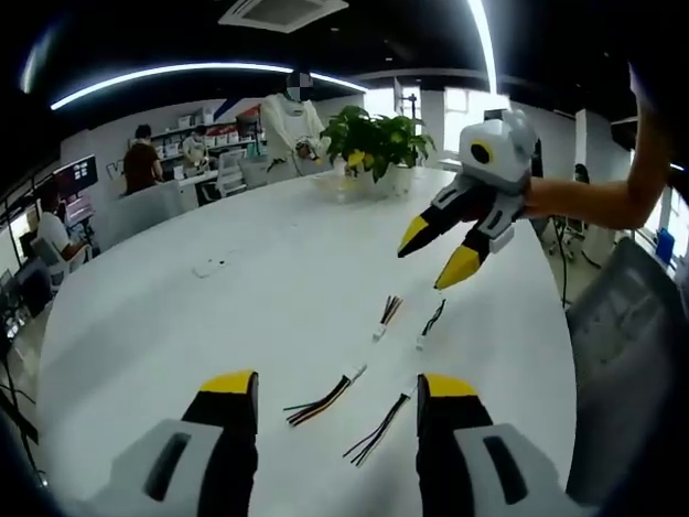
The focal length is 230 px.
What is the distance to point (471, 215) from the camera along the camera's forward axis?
245mm

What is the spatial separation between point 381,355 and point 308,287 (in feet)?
0.509

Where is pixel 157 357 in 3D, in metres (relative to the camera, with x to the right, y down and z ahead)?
(-0.233, 0.121, 0.198)

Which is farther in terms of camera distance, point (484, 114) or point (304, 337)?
point (484, 114)

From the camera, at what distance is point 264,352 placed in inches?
8.92

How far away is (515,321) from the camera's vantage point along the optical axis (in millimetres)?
244

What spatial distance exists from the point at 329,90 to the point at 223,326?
6668mm

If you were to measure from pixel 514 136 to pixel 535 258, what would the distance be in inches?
14.91

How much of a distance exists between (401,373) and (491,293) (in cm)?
20.4

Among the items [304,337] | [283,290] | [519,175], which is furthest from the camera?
[283,290]

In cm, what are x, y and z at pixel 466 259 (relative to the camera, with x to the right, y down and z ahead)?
(11.2, 0.0, 19.3)

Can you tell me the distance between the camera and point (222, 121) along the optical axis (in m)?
4.602

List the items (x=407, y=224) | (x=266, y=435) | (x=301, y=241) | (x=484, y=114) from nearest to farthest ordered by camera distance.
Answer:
(x=266, y=435), (x=301, y=241), (x=407, y=224), (x=484, y=114)

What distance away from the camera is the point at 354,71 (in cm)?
419.6

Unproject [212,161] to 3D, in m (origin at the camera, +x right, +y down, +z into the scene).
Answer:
(-2.574, -1.918, 3.737)

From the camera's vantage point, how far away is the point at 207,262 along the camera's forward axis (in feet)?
1.337

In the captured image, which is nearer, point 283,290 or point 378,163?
point 283,290

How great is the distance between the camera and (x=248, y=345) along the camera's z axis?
0.234 meters

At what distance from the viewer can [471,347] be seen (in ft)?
0.719

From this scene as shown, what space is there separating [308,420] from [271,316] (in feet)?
0.484

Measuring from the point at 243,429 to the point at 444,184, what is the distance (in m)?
1.237

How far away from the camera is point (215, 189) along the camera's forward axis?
258.4cm

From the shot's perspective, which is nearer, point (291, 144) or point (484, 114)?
point (291, 144)
